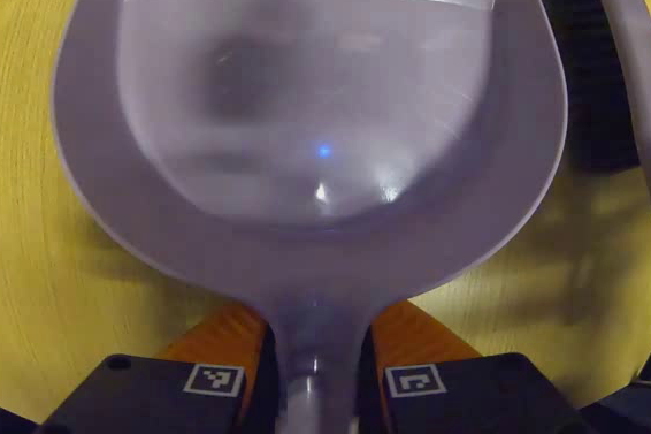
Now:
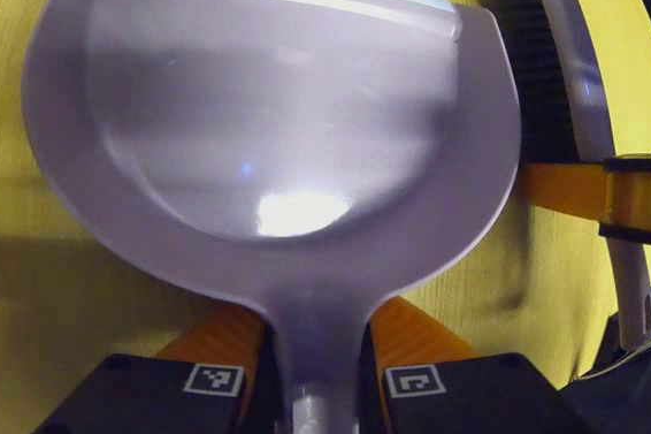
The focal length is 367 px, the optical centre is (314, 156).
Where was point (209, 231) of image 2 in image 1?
[231, 227]
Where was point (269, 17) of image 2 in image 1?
[292, 7]
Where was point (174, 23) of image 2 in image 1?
[190, 23]
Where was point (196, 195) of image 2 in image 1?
[211, 186]
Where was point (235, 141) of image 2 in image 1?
[250, 134]
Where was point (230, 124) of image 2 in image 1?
[246, 119]
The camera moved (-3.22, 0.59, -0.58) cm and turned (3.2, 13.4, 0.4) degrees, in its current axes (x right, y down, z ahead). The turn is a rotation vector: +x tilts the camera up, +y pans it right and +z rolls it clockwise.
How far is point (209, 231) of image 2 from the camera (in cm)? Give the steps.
Same point in image 1: (231, 227)
Lens distortion: too large to triangulate
Depth by eye ~ 15.0 cm
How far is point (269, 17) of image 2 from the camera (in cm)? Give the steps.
Same point in image 1: (292, 7)
Lens distortion: too large to triangulate
Depth by eye ~ 16.5 cm
